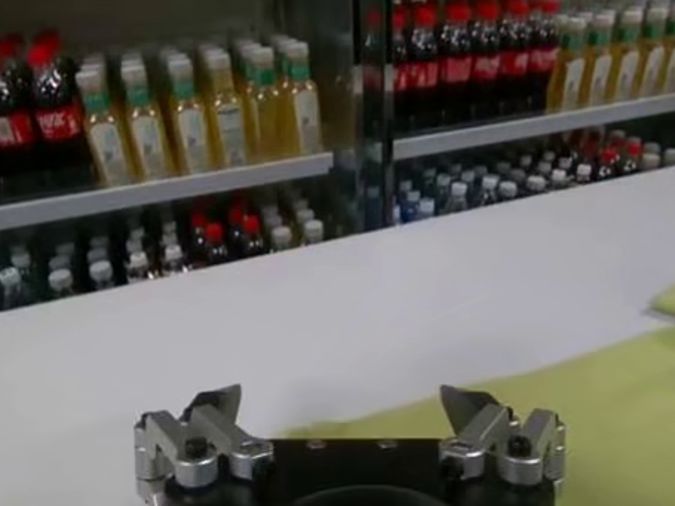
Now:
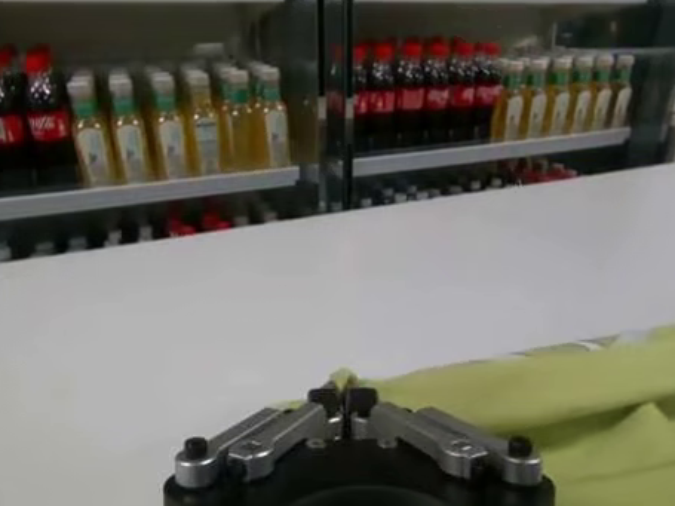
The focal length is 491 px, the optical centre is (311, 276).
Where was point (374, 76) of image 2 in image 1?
[415, 45]
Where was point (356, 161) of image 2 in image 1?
[396, 143]
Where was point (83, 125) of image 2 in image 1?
[96, 119]
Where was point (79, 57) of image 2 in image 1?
[90, 37]
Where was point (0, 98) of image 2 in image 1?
[5, 95]
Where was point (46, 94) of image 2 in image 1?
[54, 87]
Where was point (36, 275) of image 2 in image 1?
[34, 330]
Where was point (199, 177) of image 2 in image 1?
[223, 170]
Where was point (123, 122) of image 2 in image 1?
[139, 113]
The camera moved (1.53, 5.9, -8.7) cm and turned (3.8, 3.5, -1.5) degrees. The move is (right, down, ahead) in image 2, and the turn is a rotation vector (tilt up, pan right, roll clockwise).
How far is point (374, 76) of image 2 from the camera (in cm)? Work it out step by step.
In image 1: (415, 45)
Lens distortion: small
With the camera's turn undone = (415, 45) rotated by (-3.8, -3.5, 1.5) degrees = (387, 88)
Shift in x = 387 - 374 = 13 px
Pixels from centre = 387 - 311 = 76 px
Depth = (focal length · move right - pixels from centre · move ahead) / shift = (491 · 1.53 - 76 · (-8.7)) / 13 = (751.23 - (-661.2)) / 13 = 1412.43 / 13 = 108.6 cm
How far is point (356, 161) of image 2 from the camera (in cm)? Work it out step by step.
In image 1: (396, 143)
Lens distortion: small
With the camera's turn undone = (396, 143) rotated by (-3.8, -3.5, 1.5) degrees = (367, 180)
Shift in y = 180 - 161 = 19 px
Pixels from centre = 180 - 276 = -96 px
Depth = (focal length · move down - pixels from centre · move ahead) / shift = (491 · 5.9 - (-96) · (-8.7)) / 19 = (2896.9 - 835.2) / 19 = 2061.7 / 19 = 108.5 cm
